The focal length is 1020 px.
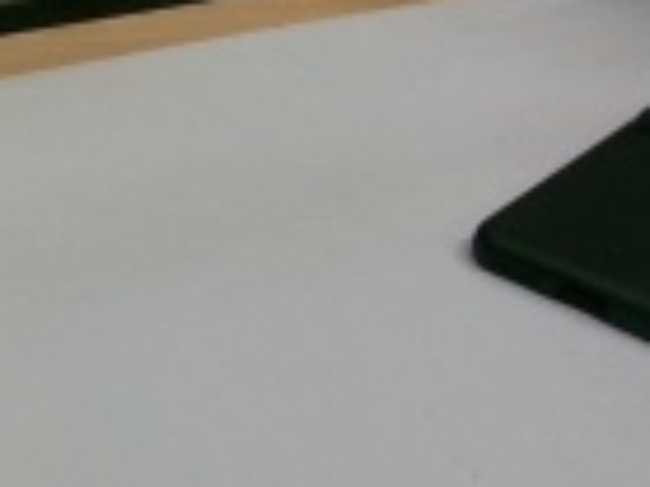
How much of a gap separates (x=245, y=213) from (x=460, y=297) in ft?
0.246

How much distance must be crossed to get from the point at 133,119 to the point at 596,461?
214 mm

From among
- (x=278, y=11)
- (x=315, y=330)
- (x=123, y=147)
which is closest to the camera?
(x=315, y=330)

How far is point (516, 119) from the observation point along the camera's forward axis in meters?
0.411

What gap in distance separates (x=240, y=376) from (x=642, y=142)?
18.5 centimetres

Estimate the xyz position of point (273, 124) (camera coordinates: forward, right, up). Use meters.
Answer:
(0.392, -0.021, 0.045)

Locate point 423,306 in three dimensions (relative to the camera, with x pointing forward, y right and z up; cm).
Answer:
(29.9, 2.6, -1.8)

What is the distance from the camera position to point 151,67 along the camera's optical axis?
1.402 ft

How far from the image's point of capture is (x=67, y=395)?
0.249 metres

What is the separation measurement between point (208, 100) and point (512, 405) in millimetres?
193

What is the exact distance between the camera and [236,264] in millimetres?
306

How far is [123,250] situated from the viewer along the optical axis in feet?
1.006

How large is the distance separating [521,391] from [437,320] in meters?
0.033

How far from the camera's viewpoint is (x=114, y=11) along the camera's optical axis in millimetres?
2167

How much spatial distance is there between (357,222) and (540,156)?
0.285 feet

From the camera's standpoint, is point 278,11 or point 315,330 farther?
point 278,11

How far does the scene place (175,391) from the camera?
0.836ft

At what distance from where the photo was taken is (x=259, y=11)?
0.552 meters

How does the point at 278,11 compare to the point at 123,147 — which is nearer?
the point at 123,147

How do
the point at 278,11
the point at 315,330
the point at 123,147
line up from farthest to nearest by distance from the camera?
the point at 278,11, the point at 123,147, the point at 315,330

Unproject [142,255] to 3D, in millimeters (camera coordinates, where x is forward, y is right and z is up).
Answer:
(306, -56, -4)

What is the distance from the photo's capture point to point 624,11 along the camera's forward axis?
530 millimetres
